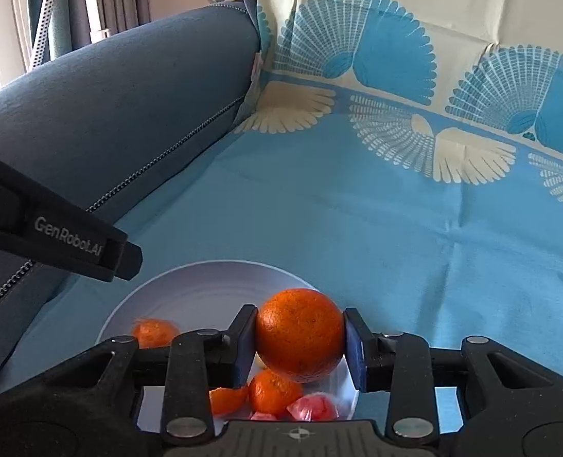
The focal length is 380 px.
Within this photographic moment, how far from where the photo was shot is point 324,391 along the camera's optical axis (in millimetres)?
252

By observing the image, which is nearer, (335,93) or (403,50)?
(403,50)

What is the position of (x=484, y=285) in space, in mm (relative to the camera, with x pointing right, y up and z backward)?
(198, -56, -338)

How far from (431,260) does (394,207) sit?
85mm

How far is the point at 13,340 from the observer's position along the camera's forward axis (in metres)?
0.257

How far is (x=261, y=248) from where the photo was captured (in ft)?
1.232

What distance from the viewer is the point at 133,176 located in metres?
0.408

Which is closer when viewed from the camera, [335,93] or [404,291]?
[404,291]

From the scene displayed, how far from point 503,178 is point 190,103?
43.2 centimetres

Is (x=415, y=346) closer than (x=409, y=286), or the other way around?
(x=415, y=346)

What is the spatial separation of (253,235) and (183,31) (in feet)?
1.054

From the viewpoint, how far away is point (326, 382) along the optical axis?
0.259 m

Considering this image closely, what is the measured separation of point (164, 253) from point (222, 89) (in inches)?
11.07

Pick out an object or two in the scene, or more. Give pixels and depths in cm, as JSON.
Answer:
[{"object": "orange", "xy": [300, 334], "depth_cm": 11.9}]

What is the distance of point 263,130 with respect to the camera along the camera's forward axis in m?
0.553

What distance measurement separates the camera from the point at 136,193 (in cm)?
41.8

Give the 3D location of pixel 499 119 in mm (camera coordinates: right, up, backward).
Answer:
(331, 167, -503)

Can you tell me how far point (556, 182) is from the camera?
45.2cm
